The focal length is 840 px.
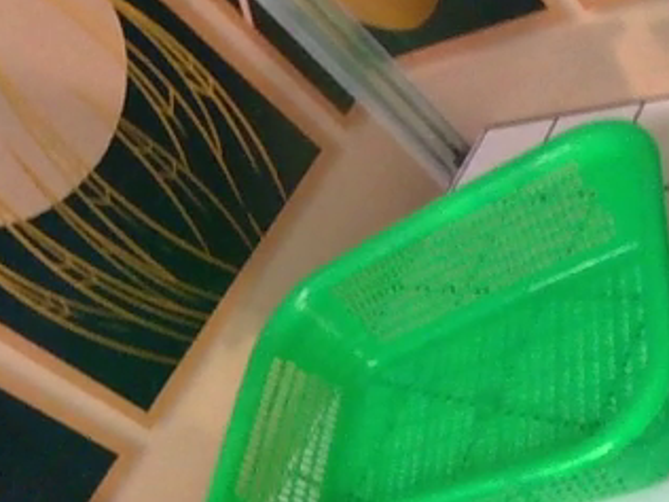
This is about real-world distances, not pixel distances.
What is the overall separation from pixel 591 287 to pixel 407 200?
1.134ft

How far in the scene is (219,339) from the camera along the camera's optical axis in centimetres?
80.1

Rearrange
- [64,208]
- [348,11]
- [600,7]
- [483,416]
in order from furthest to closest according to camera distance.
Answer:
[348,11] > [64,208] > [600,7] > [483,416]

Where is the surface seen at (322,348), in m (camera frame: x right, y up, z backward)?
(-0.009, -0.084, -0.723)

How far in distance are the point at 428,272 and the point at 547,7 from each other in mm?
235

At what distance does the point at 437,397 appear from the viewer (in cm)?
64.7

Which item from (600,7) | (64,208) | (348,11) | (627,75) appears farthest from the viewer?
(348,11)

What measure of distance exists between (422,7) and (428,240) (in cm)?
24.1

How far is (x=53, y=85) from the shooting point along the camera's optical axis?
0.729 meters

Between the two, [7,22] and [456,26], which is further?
[456,26]

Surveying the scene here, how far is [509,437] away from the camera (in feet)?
1.846

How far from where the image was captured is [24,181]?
2.351 feet

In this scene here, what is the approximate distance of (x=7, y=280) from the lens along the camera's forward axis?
708 mm

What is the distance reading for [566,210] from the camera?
594 mm

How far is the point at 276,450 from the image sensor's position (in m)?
0.662

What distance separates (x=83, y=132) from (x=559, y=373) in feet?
1.463

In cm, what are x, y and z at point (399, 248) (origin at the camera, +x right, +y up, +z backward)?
(5.2, 0.1, -66.3)

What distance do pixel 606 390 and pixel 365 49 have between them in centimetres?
46.1

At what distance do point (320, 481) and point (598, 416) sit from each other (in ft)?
0.822

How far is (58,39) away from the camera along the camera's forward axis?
2.399 ft

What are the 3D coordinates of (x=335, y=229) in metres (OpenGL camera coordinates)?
(0.003, 0.021, -0.866)

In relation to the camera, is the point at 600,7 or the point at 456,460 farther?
the point at 600,7

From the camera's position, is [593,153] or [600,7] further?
[600,7]
